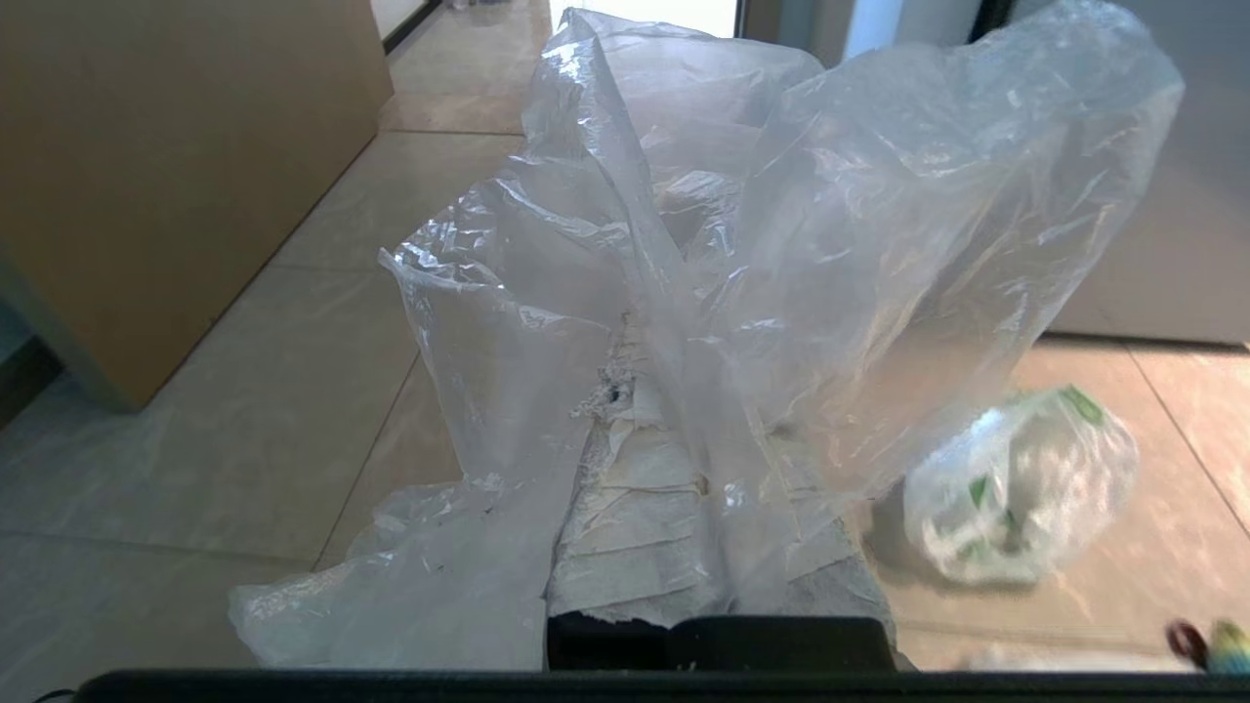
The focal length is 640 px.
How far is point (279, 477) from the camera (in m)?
0.899
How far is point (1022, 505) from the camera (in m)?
0.751
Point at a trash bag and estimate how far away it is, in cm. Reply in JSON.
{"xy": [1013, 496], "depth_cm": 75.7}
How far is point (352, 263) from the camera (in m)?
1.265
